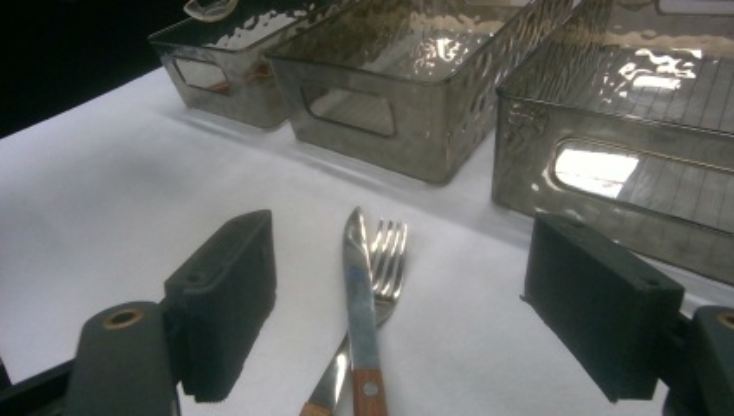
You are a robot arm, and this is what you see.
Query: depth of the spot at (359, 59)
A rough figure will do.
Result: In this image, the depth of the spot at (359, 59) is roughly 375 millimetres.
Query: distance camera the spot at (669, 75)
A rough figure will do.
Result: The spot at (669, 75) appears at a camera distance of 312 millimetres.
Query: Find the depth of the spot at (677, 351). A rough figure will do.
Result: From where the picture was taken, the spot at (677, 351) is about 62 millimetres away.
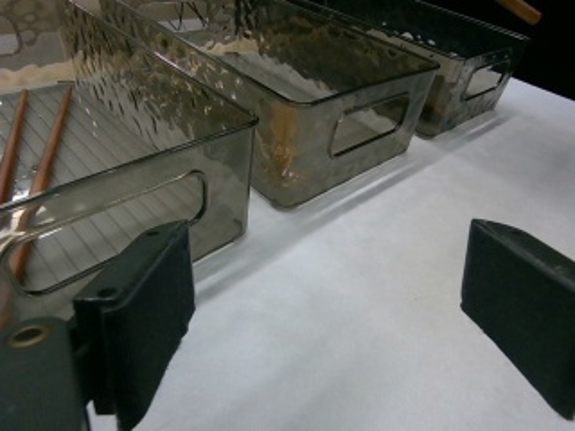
Query: depth of the spot at (257, 106)
A rough figure will do.
Result: In this image, the depth of the spot at (257, 106) is roughly 227 millimetres.
Query: distance camera the spot at (493, 293)
A rough figure will do.
Result: The spot at (493, 293) appears at a camera distance of 88 millimetres.
Query: Find the depth of the spot at (193, 358). A rough figure will do.
Result: From where the picture was taken, the spot at (193, 358) is about 172 millimetres away.
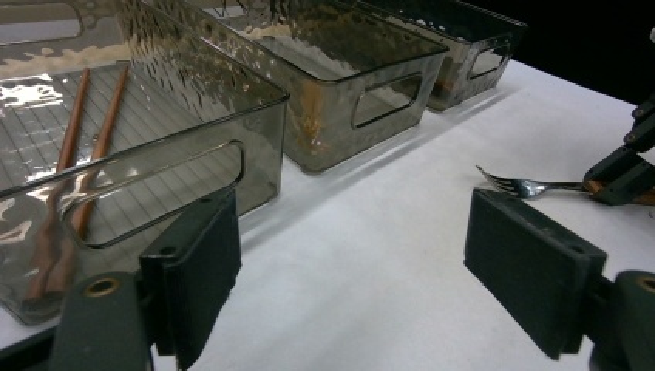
Query: depth of the spot at (20, 203)
A rough figure will do.
Result: In this image, the depth of the spot at (20, 203) is roughly 117 millimetres.
Query: distance camera the spot at (44, 95)
A rough figure will do.
Result: The spot at (44, 95) appears at a camera distance of 286 millimetres.
Query: Find the depth of the spot at (119, 78). A rough figure will do.
Result: From where the picture was taken, the spot at (119, 78) is about 315 millimetres away.
